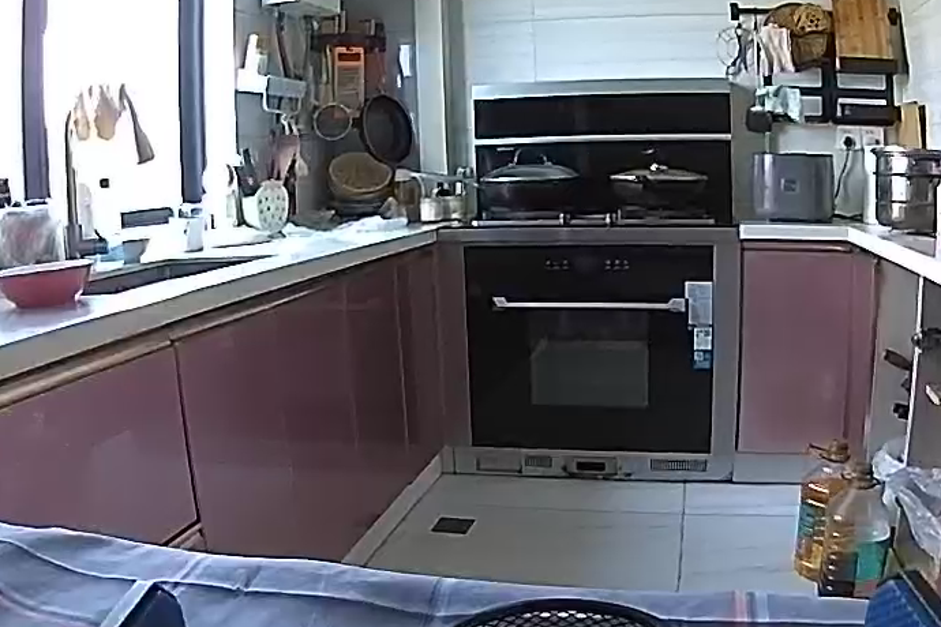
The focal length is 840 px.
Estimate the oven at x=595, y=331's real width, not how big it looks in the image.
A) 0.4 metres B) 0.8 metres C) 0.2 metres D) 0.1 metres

B) 0.8 metres

